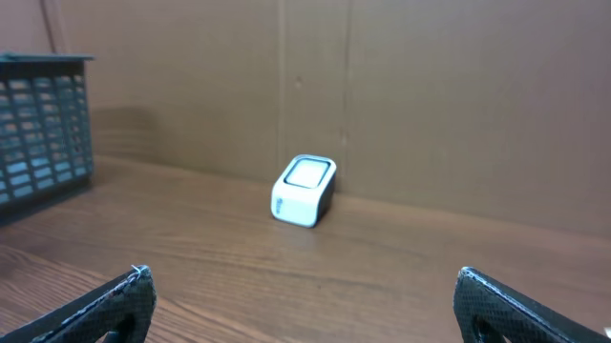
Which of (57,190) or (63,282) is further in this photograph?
(57,190)

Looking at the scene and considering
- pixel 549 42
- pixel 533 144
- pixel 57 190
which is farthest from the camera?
pixel 57 190

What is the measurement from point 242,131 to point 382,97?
0.33 meters

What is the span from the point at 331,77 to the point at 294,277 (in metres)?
0.39

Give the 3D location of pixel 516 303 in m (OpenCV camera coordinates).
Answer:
(0.048, 0.030, 0.068)

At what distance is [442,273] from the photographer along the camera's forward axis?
1.407 feet

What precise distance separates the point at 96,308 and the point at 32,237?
1.958ft

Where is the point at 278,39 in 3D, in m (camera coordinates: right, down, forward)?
(-0.050, -0.265, 0.627)

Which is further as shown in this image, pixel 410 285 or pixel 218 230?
pixel 218 230

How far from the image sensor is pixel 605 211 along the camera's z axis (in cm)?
51.0

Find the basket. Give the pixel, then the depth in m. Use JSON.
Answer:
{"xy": [43, 124], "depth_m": 0.552}

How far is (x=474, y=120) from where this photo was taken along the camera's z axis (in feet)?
1.78

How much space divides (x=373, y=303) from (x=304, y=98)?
16.54 inches

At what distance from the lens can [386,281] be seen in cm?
41.4

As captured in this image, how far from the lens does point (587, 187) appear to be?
509 millimetres

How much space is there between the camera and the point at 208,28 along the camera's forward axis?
0.68 m

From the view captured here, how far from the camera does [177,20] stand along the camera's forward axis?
699mm

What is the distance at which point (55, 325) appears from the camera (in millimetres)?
61

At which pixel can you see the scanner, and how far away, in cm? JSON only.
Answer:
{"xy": [305, 191], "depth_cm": 53.8}
